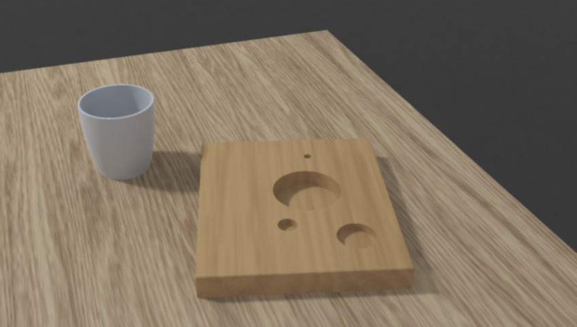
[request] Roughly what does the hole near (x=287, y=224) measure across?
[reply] 1.2 centimeters
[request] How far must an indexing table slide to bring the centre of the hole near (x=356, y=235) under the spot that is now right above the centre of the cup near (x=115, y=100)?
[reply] 19.0 centimeters
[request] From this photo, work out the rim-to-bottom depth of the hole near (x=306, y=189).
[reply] 1.2 centimeters
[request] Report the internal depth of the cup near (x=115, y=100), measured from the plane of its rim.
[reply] 5.0 centimeters
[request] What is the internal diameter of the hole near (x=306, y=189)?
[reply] 4.6 centimeters
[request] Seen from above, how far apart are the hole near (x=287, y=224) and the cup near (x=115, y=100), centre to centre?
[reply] 14.9 centimeters
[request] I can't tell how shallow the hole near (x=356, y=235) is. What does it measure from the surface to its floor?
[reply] 0.5 centimeters
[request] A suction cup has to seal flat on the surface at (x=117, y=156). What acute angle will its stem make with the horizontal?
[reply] 9 deg
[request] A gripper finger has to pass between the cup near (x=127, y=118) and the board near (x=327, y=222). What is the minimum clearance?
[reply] 3.5 centimeters
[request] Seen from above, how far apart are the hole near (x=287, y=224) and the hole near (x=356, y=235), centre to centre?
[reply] 4.3 centimeters
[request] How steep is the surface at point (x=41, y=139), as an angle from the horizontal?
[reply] 0 deg
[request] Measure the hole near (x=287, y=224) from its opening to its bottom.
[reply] 0.5 centimeters
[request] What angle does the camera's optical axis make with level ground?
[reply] 33 deg
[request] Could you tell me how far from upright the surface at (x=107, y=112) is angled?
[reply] 5 deg
